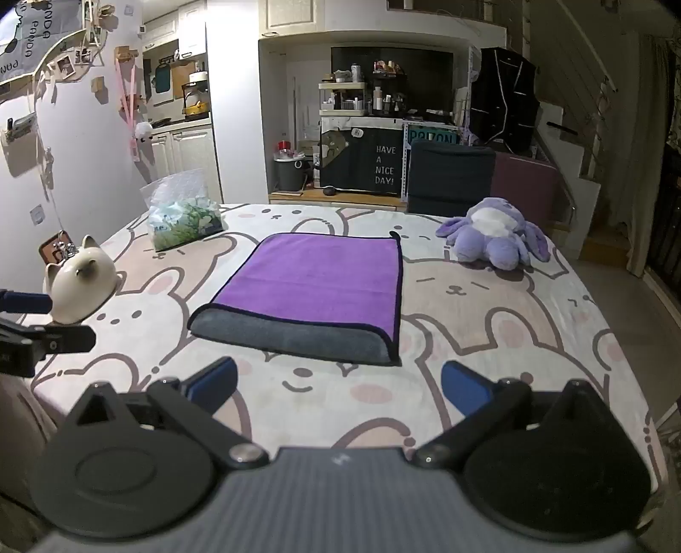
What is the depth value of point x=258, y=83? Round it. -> It's roughly 184 cm from the lens.
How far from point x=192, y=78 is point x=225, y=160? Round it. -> It comes to 78 cm.
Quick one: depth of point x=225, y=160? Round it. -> The camera is 224 cm from point x=225, y=160.
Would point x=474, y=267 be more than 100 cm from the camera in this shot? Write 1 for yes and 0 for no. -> 0
